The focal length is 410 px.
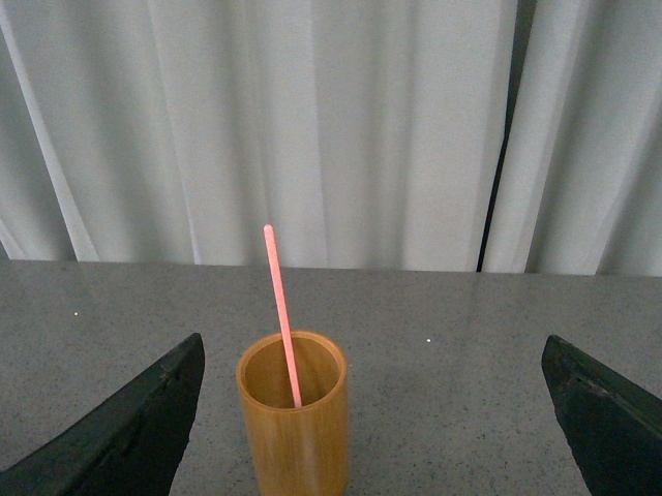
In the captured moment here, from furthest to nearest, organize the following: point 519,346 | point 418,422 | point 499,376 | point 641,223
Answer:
1. point 641,223
2. point 519,346
3. point 499,376
4. point 418,422

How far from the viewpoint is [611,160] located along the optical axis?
544 millimetres

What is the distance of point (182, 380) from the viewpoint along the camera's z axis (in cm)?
8.6

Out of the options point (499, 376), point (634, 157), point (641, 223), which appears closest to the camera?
point (499, 376)

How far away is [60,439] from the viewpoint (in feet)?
0.213

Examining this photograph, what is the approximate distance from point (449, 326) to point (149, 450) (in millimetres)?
498

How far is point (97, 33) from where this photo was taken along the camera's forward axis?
0.525 metres

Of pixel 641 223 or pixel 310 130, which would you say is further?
pixel 641 223

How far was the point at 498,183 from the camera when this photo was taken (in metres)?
0.604

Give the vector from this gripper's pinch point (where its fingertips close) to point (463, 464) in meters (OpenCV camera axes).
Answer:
(0.111, 0.169, 0.268)

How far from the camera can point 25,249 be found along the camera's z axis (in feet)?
2.253

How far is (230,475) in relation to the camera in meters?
0.361

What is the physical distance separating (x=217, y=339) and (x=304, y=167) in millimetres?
256

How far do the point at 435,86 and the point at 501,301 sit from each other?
0.304 m

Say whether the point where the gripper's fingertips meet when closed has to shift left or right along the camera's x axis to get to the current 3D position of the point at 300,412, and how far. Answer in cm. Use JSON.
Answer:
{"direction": "left", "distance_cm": 2.8}

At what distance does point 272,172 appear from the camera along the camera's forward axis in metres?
0.599

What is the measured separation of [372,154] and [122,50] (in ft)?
1.195

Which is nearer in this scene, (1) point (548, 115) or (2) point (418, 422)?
(2) point (418, 422)

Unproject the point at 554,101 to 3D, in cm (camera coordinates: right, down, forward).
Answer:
(27.7, -18.8, 50.6)

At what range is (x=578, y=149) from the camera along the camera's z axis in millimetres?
566

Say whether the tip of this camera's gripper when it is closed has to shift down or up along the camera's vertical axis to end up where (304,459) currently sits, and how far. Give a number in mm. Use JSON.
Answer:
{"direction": "down", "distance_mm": 122}

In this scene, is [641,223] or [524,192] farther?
[641,223]

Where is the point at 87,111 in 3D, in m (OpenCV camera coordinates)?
(-0.333, -0.194, 0.556)

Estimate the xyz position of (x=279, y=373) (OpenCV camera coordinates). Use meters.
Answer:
(-0.042, 0.098, 0.335)

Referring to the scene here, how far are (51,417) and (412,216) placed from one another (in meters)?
0.505

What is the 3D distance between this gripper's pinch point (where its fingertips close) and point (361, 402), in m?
0.356

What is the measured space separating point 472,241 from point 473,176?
10.7cm
